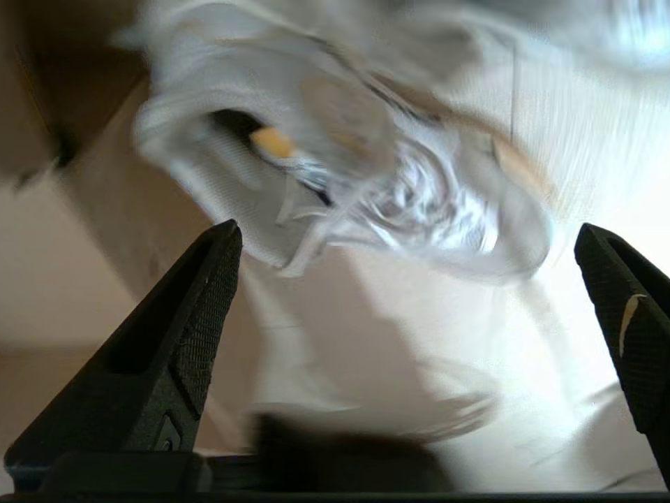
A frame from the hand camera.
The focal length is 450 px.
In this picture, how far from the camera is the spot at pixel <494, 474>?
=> Approximately 30.1 in
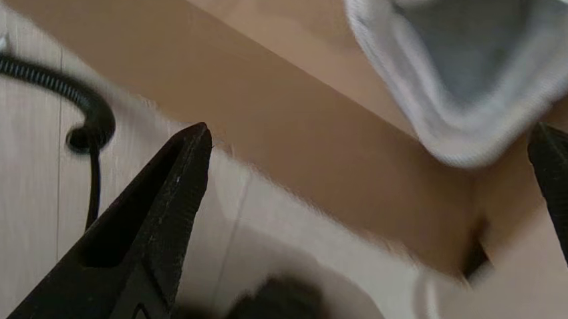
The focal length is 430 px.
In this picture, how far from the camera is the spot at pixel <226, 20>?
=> Approximately 12.3 in
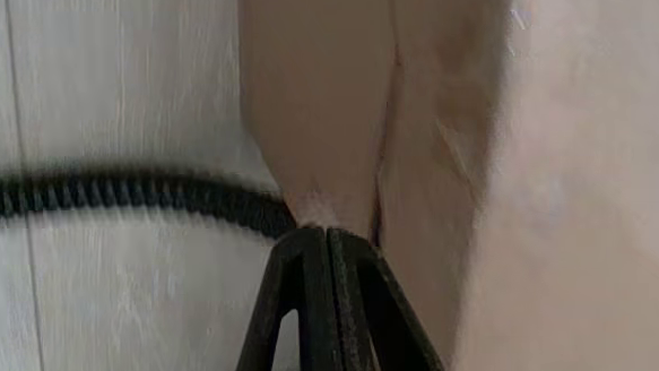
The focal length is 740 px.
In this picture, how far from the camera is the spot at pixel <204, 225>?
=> Approximately 15.5 in
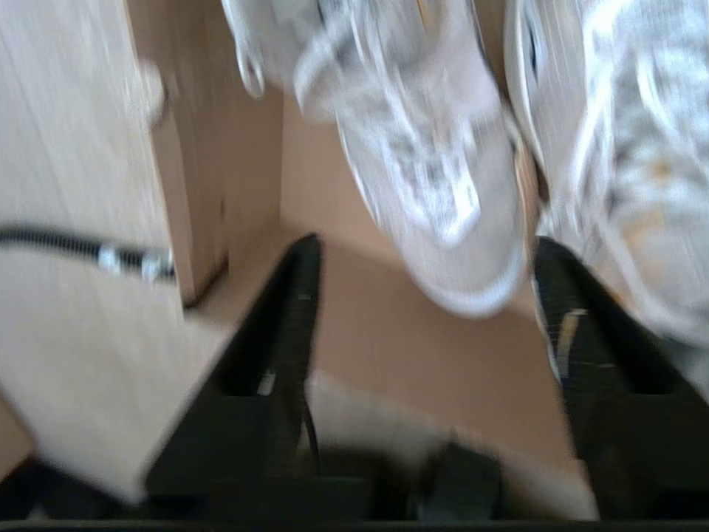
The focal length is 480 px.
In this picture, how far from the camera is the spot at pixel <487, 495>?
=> Approximately 16.2 in
